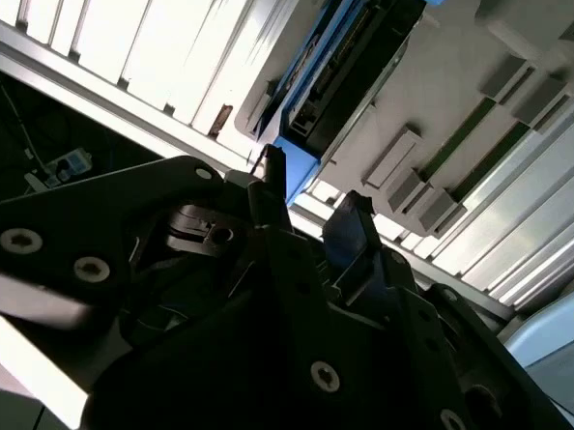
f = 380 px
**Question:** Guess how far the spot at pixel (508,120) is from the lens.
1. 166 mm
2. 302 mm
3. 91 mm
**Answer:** 2

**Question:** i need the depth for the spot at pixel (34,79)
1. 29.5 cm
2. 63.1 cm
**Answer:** 1

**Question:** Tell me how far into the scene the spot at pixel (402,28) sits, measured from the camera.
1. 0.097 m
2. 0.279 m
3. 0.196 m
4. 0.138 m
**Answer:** 4

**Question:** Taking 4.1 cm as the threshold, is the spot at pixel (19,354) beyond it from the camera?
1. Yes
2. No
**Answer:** 1

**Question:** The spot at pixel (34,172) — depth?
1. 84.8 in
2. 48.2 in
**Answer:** 2

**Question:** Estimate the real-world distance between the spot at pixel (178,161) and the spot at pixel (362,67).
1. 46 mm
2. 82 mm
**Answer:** 2

